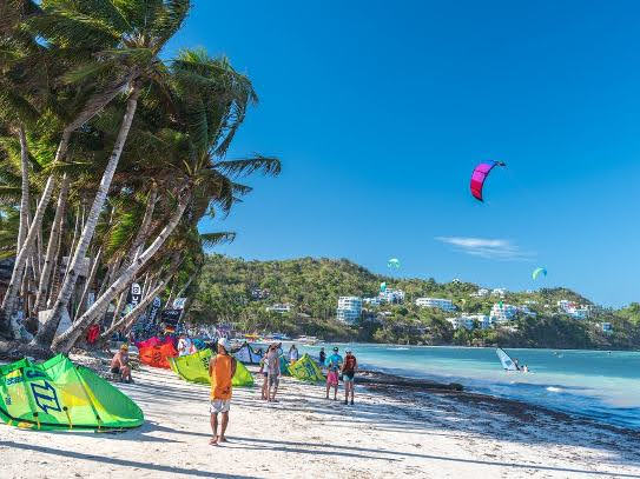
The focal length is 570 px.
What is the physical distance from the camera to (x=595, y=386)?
38.8 meters

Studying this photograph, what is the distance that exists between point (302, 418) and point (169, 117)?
34.9 feet

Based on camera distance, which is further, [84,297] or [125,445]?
[84,297]

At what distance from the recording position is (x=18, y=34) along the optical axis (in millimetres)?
14454

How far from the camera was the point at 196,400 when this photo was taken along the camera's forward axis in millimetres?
12907

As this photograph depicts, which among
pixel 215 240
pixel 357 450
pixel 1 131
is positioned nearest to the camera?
pixel 357 450

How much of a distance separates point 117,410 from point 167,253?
17.3 metres

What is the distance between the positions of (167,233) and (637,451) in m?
13.4

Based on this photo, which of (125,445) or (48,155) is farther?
(48,155)

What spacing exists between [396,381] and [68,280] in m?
18.4

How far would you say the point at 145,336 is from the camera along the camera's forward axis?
39.2 metres

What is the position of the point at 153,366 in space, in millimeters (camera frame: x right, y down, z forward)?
(-6132, 4697, 21066)

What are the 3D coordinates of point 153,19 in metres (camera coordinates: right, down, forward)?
(-4.26, -5.65, 14.64)

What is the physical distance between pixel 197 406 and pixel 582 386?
34.0 metres

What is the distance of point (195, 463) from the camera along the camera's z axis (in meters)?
6.88

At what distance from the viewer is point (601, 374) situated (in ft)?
182

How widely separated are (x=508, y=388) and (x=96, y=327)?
72.7 feet

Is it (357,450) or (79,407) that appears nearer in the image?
(79,407)

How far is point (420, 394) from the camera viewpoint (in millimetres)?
23940

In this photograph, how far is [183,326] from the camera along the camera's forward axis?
198 feet

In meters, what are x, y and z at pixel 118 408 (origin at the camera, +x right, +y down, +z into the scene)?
(-2.85, 2.40, 8.09)

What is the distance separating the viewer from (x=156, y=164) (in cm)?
1725

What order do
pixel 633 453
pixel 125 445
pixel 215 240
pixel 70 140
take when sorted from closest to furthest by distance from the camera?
pixel 125 445 < pixel 633 453 < pixel 70 140 < pixel 215 240
